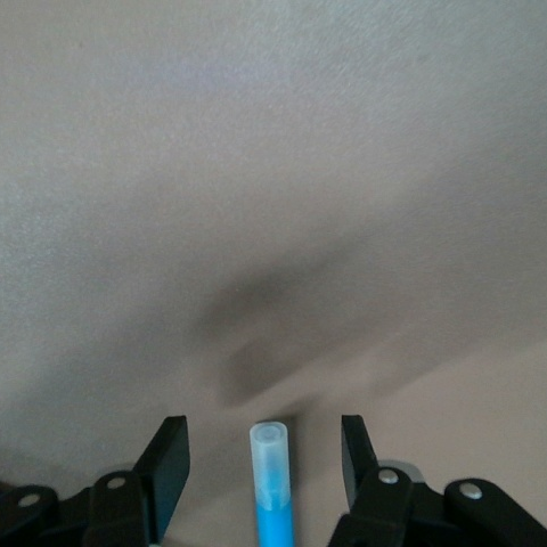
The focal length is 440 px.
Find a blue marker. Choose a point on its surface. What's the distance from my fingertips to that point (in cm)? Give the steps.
Where the fingertips would meet: pixel (264, 435), depth: about 16.4 cm
Blue marker: pixel (269, 435), depth: about 17.9 cm
Forward = object depth - fingertip depth = 17.9 - 16.4 = 1.5 cm
Right of the fingertips: about 0.1 cm
Down from the fingertips: about 0.6 cm
Distance = sqrt(forward^2 + right^2 + down^2) = sqrt(1.5^2 + 0.1^2 + 0.6^2) = 1.6 cm
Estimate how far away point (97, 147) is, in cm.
14.4
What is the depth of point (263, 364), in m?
0.176
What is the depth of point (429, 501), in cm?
11.0
